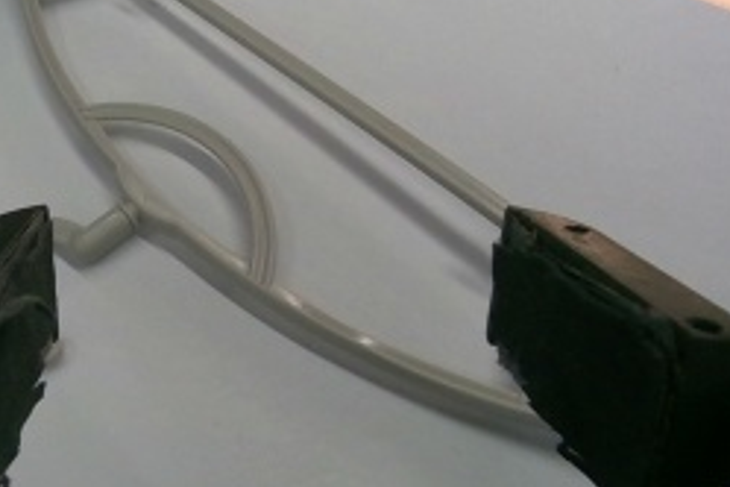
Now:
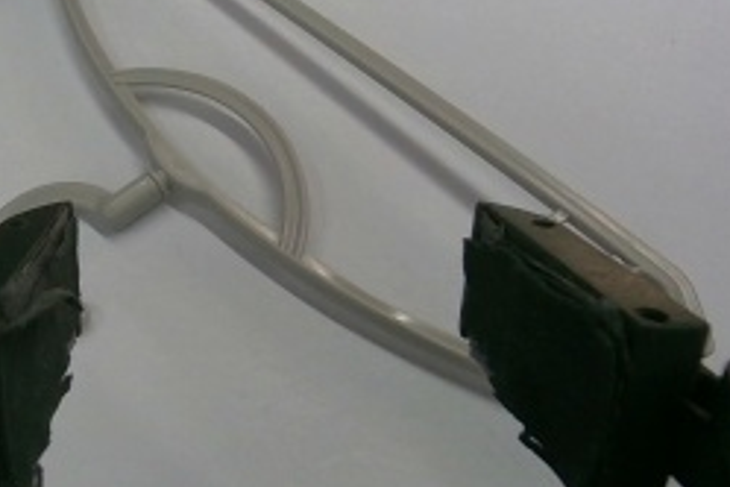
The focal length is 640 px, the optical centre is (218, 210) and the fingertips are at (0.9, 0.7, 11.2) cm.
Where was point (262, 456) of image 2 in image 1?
[236, 482]
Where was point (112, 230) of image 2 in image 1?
[84, 263]
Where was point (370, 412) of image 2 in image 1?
[341, 436]
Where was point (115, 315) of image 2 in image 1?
[87, 348]
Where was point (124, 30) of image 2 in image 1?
[93, 66]
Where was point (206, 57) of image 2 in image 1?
[175, 91]
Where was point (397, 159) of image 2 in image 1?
[360, 188]
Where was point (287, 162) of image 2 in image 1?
[254, 193]
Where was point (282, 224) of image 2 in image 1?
[251, 254]
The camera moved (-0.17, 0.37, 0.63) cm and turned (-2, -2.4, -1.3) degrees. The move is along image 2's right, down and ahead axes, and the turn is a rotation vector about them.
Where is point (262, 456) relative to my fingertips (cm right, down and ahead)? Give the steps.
Match in image 1: (236, 482)
Lens distortion: small
Without the rotation = (236, 482) rotated by (2, 2.4, 1.3) degrees = (257, 457)
Parallax in x = 257 - 262 = -5 px, too small to triangulate
Estimated depth ≈ 20.9 cm
Right of the camera = (x - centre x) · depth / focal length = (262 - 218) · 20.9 / 640 = 1.4 cm
Down from the camera = (y - centre y) · depth / focal length = (456 - 210) · 20.9 / 640 = 8.0 cm
Offset = (right, down, depth) - fingertips = (1.4, 8.0, 20.9) - (0.9, 0.7, 11.2) = (0.5, 7.3, 9.7) cm
Between the fingers? no
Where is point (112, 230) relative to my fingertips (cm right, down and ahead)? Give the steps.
Match in image 1: (84, 263)
Lens distortion: small
Without the rotation = (84, 263) rotated by (2, 2.4, 1.3) degrees = (111, 238)
Parallax in y = 238 - 230 = 8 px, too small to triangulate
Estimated depth ≈ 25.6 cm
Right of the camera = (x - centre x) · depth / focal length = (112 - 218) · 25.6 / 640 = -4.2 cm
Down from the camera = (y - centre y) · depth / focal length = (230 - 210) · 25.6 / 640 = 0.8 cm
Offset = (right, down, depth) - fingertips = (-4.2, 0.8, 25.6) - (0.9, 0.7, 11.2) = (-5.1, 0.1, 14.4) cm
Between the fingers? no
